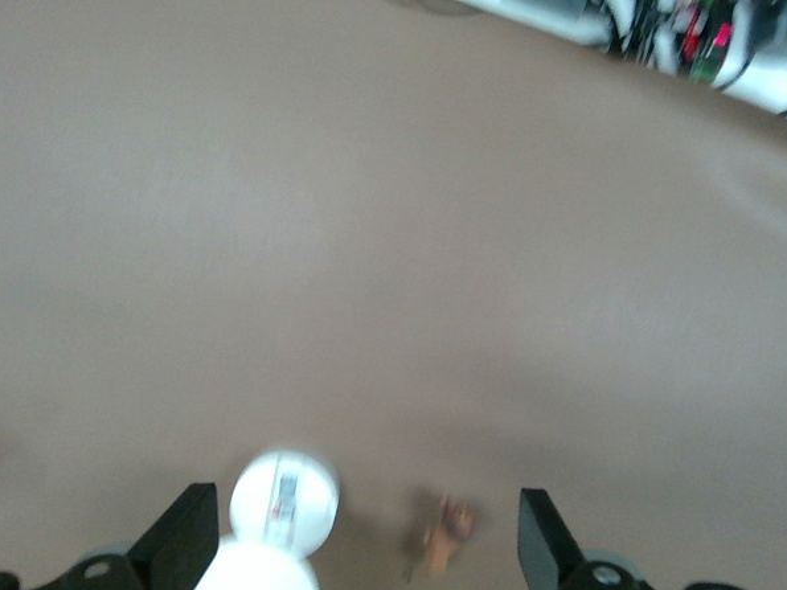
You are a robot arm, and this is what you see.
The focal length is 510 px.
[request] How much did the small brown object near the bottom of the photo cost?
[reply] Can't tell from the photo.
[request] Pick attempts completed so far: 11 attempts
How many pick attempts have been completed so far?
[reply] 11 attempts
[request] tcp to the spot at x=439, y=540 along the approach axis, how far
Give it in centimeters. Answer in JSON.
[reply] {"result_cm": 38.8}
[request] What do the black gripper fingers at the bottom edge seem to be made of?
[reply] Probably plastic
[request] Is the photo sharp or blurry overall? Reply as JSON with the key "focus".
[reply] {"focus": "blurry"}
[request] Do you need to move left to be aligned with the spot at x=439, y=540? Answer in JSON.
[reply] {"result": false}
